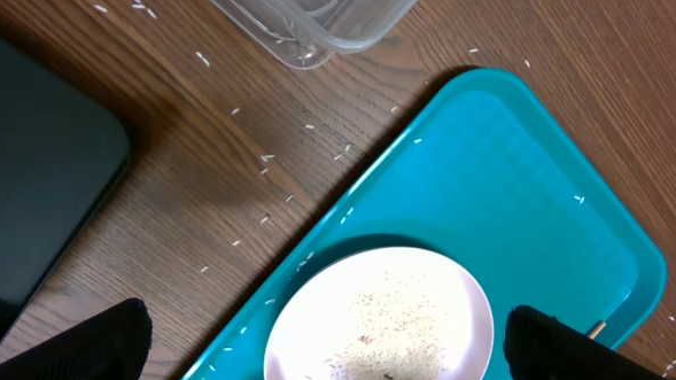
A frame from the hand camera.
Q: How far into the scene is the point at (489, 187), counting from the camera? Tell me briefly.
A: I'd estimate 0.299 meters.
Q: Identify whichever of the point at (467, 235) and the point at (91, 324) lies farther from the camera. Tell me briefly.
A: It would be the point at (467, 235).
Q: Distance of the point at (69, 184) from the lens? Tell me briefly.
A: The depth is 0.232 meters.
Q: Estimate the distance between the camera and the point at (671, 367). Tell me briefly.
A: The camera is 0.403 meters from the point at (671, 367).
Q: Which is further off, the point at (604, 243) or the point at (90, 164)? Tell me briefly.
A: The point at (604, 243) is further away.
